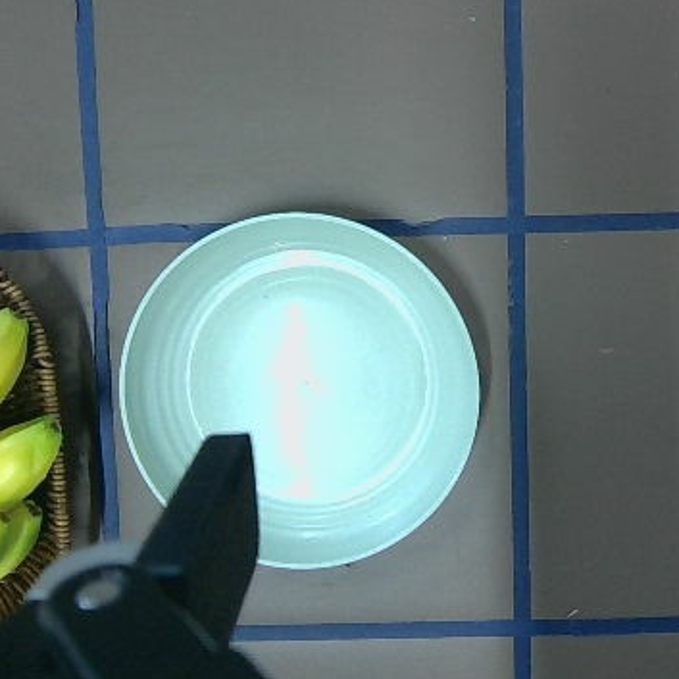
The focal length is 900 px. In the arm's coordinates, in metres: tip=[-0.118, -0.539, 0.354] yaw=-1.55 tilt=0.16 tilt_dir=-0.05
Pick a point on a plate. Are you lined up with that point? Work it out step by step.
Plate: at (297, 331)
Where the gripper would land: (488, 270)
Gap right in the image ≈ -0.110 m
Gap up in the image ≈ -0.033 m
Image right, in the arm's axes = (cos(yaw), sin(yaw)) = (cos(-1.55), sin(-1.55)) = (0.021, -1.000)
Image up, in the arm's axes = (-sin(yaw), cos(yaw)) = (1.000, 0.021)
Move = gap right * image right + gap up * image up = -0.110 * (0.021, -1.000) + (-0.033) * (1.000, 0.021) = (-0.035, 0.109) m
Target = tip + move = (-0.118, -0.539) + (-0.035, 0.109) = (-0.153, -0.430) m
Distance to move = sqrt((-0.035)^2 + 0.109^2) = 0.114 m
Lined up (within 0.02 m)? 0.114 >= 0.02, so no
